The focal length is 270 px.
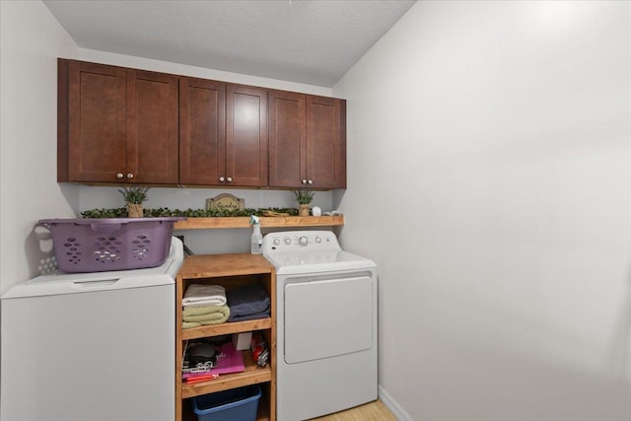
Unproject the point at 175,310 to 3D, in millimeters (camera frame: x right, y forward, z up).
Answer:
(-752, 1473, -536)

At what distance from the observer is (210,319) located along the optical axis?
5.11 feet

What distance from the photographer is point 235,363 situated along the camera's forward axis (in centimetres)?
170

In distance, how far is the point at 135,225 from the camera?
4.91 ft

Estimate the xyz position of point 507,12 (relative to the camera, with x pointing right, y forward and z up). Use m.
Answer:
(0.77, 1.09, 0.79)

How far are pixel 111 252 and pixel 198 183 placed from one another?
0.73m

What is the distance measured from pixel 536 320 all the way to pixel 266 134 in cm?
196

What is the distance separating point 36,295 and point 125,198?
0.99 metres

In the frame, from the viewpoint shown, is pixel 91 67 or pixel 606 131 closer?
pixel 606 131

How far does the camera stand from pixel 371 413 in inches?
70.6

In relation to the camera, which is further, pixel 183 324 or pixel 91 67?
pixel 91 67

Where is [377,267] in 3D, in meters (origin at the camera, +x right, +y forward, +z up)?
(0.44, 1.94, -0.41)

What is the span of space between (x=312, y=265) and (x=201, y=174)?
1.06m

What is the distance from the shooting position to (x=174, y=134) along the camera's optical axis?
1.95 metres

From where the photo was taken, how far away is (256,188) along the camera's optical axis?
2428 mm

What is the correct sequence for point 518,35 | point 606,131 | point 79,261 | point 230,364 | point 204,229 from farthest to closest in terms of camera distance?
point 204,229 > point 230,364 > point 79,261 > point 518,35 > point 606,131

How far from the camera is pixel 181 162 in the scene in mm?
1960

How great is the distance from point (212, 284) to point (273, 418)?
3.20 feet

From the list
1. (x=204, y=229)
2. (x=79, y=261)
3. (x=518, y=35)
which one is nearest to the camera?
(x=518, y=35)

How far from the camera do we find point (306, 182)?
7.54 feet

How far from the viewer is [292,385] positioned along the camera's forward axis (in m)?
1.68

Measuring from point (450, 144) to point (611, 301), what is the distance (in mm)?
852
